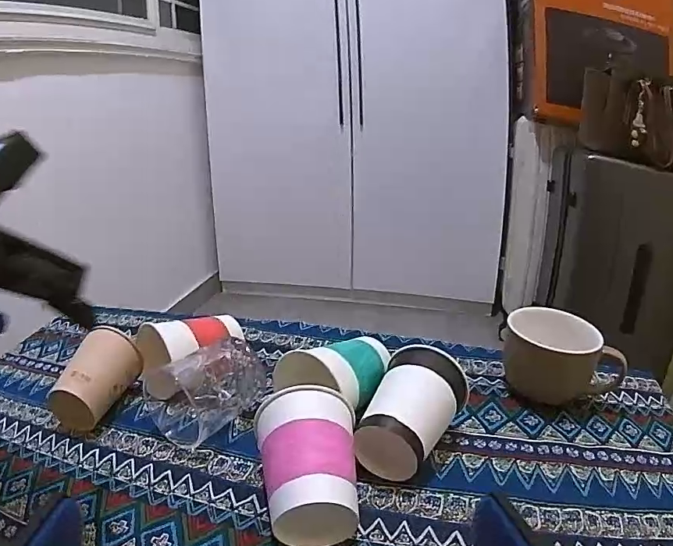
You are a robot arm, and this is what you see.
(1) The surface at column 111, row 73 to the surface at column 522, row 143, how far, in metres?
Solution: 1.174 metres.
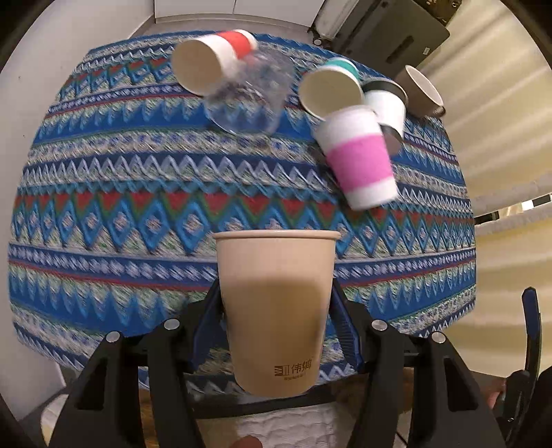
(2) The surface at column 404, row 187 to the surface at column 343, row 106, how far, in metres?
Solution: 0.141 metres.
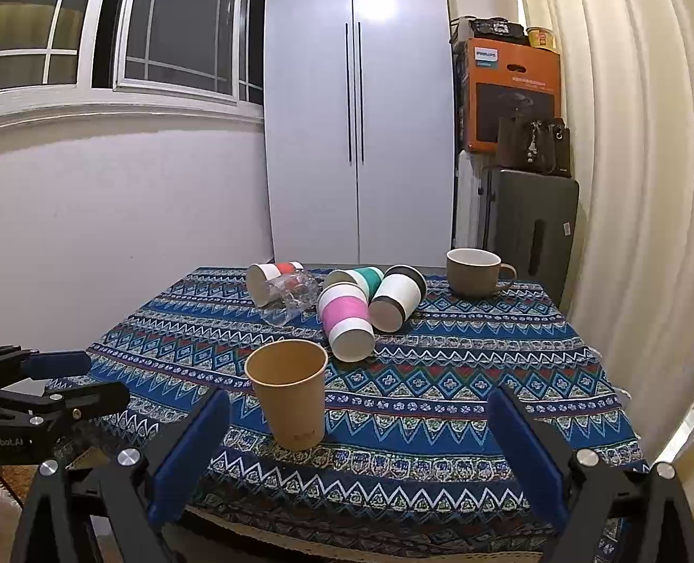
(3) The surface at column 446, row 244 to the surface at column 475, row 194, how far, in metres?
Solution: 0.390 metres.
